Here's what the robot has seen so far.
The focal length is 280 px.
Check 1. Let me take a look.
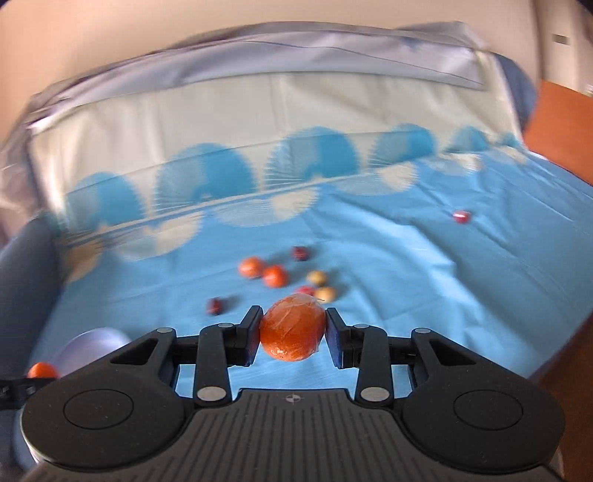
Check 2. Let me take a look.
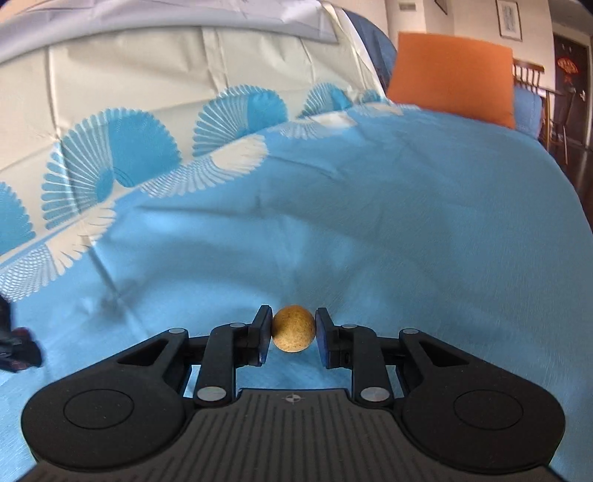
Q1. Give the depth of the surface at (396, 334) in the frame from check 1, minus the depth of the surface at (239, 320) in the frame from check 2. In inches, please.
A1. 6.3

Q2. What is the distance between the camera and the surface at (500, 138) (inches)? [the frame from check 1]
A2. 32.7

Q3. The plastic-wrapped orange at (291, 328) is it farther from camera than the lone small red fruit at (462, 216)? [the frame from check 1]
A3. no

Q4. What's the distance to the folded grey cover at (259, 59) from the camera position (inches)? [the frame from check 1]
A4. 22.5

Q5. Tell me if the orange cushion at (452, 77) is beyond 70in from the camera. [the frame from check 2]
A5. no

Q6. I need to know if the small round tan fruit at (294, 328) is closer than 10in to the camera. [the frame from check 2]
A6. yes

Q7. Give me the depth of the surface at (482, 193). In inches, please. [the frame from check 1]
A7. 23.4

